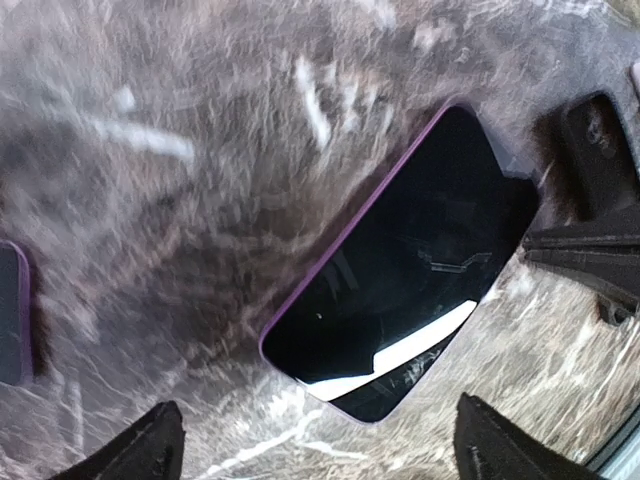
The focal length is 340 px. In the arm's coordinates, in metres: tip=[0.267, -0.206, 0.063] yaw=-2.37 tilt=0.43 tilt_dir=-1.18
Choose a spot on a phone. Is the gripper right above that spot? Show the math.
Phone: pixel (374, 314)
Going straight down, the gripper lands at: (300, 368)
Offset right in the image ≈ 0.031 m
Offset up in the image ≈ 0.022 m
Image right, in the arm's axes = (cos(yaw), sin(yaw)) = (cos(-2.37), sin(-2.37)) = (-0.717, -0.697)
Image up, in the arm's axes = (-sin(yaw), cos(yaw)) = (0.697, -0.717)
Move = offset right × image right + offset up × image up = 0.031 × (-0.717, -0.697) + 0.022 × (0.697, -0.717) = (-0.007, -0.037) m
New position = tip + move = (0.267, -0.206) + (-0.007, -0.037) = (0.260, -0.243) m
Distance to move = √((-0.007)² + (-0.037)²) = 0.038 m
Lined up (within 0.02 m)? 0.038 ≥ 0.02, so no
